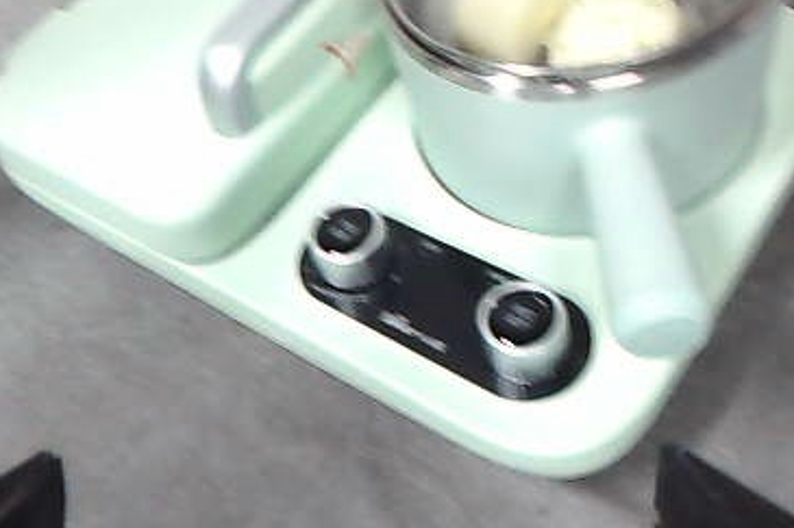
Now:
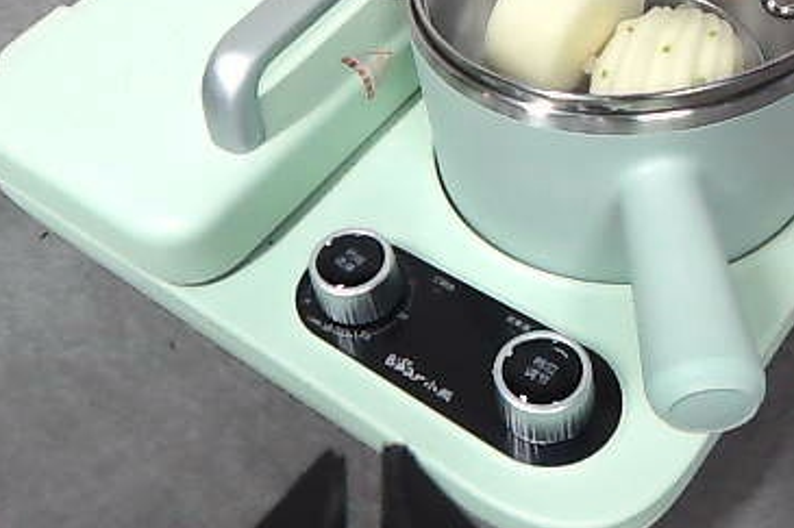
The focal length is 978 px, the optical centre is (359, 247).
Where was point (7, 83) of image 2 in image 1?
[16, 86]
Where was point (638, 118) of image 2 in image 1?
[591, 85]
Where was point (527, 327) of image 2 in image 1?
[507, 280]
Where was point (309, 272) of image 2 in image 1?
[309, 244]
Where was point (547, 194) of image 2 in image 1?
[516, 160]
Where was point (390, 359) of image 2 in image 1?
[386, 317]
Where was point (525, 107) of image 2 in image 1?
[490, 82]
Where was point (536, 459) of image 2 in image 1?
[522, 397]
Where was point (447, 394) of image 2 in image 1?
[439, 345]
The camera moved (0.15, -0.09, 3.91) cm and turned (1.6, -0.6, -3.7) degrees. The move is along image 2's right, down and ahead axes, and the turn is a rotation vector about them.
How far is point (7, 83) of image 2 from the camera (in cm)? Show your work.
Match in image 1: (16, 86)
Lens distortion: small
Without the rotation = (16, 86) rotated by (-1.6, 0.6, 3.7) degrees = (39, 93)
Disparity in x = 39 - 7 = 32 px
Pixels from centre = 39 - 359 = -320 px
Depth = (focal length * move right - pixels from centre * move ahead) / disparity = (978 * 0.15 - (-320) * 3.91) / 32 = (146.7 - (-1251.2)) / 32 = 1397.9 / 32 = 43.7 cm
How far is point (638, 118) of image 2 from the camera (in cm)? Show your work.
Match in image 1: (591, 85)
Lens distortion: small
Without the rotation = (591, 85) rotated by (-1.6, 0.6, 3.7) degrees = (610, 128)
Disparity in x = 610 - 638 = -28 px
Pixels from centre = 610 - 359 = 251 px
Depth = (focal length * move right - pixels from centre * move ahead) / disparity = (978 * 0.15 - 251 * 3.91) / (-28) = (146.7 - 981.41) / (-28) = -834.71 / (-28) = 29.8 cm
